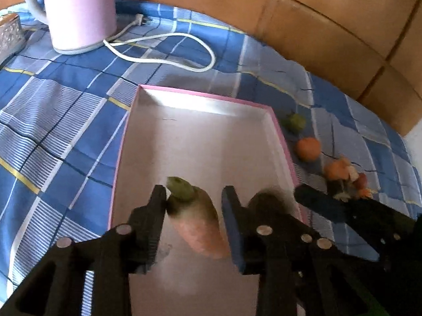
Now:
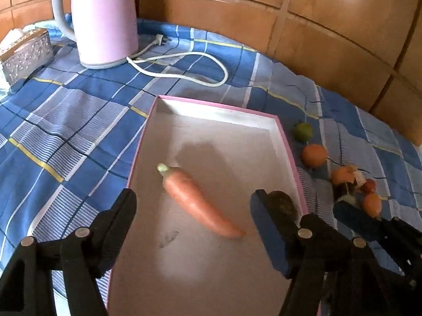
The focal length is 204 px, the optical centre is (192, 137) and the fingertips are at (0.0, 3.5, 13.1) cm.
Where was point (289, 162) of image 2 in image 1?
[285, 157]
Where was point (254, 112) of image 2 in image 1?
[244, 102]
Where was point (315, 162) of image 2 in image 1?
[309, 156]
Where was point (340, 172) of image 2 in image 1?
[334, 166]
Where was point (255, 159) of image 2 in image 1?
[248, 154]
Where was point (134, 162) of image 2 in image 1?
[118, 165]
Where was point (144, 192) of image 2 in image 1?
[131, 201]
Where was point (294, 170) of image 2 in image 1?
[289, 165]
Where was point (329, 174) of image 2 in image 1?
[322, 168]
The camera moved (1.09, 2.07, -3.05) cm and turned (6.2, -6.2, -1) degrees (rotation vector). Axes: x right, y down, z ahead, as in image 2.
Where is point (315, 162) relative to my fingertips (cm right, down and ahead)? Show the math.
Same point in image 1: (309, 156)
Lens distortion: too large to triangulate
Estimated depth ~ 26.2 cm
Right of the camera ~ 18.4 cm
Down from the camera ~ 3.7 cm
Offset = (right, down, depth) - fingertips = (18.4, 3.7, 26.2) - (0.0, 3.5, 13.1) = (18.4, 0.2, 13.1) cm
If I closed now, would that point be between the fingertips? no
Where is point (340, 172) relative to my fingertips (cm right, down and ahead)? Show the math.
Same point in image 1: (334, 166)
Lens distortion: large, but it has little effect on this depth
Without the rotation = (334, 166) rotated by (-6.2, 6.2, 1) degrees = (373, 196)
Disparity in x = 373 - 340 = 33 px
Pixels from centre = 373 - 192 = 181 px
Depth = (focal length * move right - pixels from centre * move ahead) / disparity = (204 * 1.09 - 181 * (-3.05)) / 33 = (222.36 - (-552.05)) / 33 = 774.41 / 33 = 23.5 cm
Right of the camera ~ 21.5 cm
Down from the camera ~ 5.0 cm
Offset = (right, down, depth) - fingertips = (21.5, 5.0, 23.5) - (0.0, 3.5, 13.1) = (21.5, 1.5, 10.4) cm
If I closed now, would that point be between the fingertips? no
